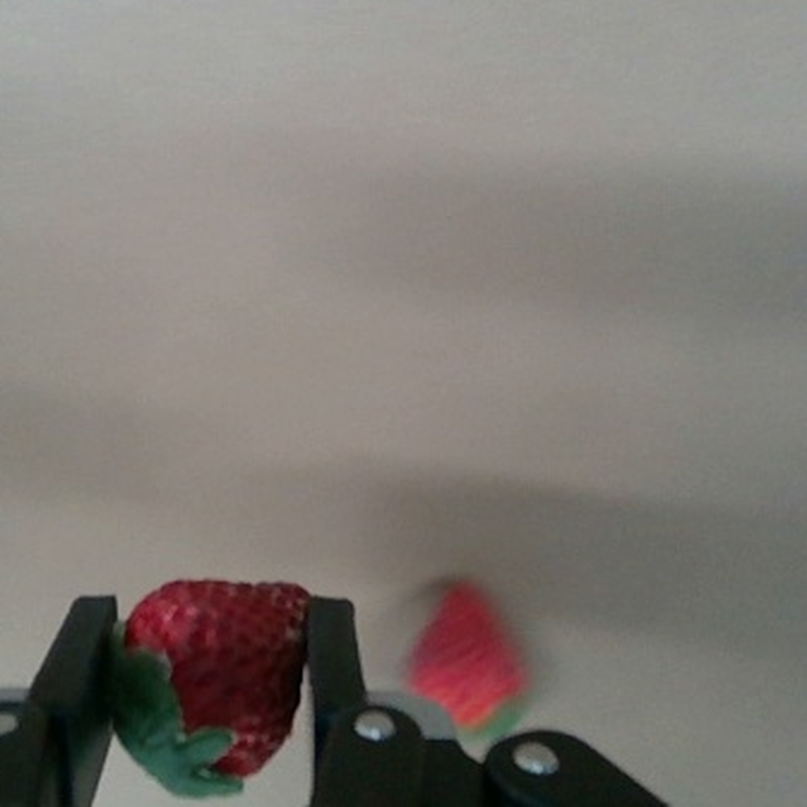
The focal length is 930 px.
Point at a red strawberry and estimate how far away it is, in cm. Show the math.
Position in the image: (467, 666)
Edge pixels: (428, 624), (523, 701)
Size in pixels = √((523 − 428)² + (701 − 624)²) = 122 px
Physical size ≈ 2.9 cm
Depth = focal length × physical size / size in pixels = 930 × 2.9 / 122 = 22.1 cm
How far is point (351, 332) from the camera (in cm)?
23.9
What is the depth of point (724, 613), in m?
0.24
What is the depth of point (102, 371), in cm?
25.5
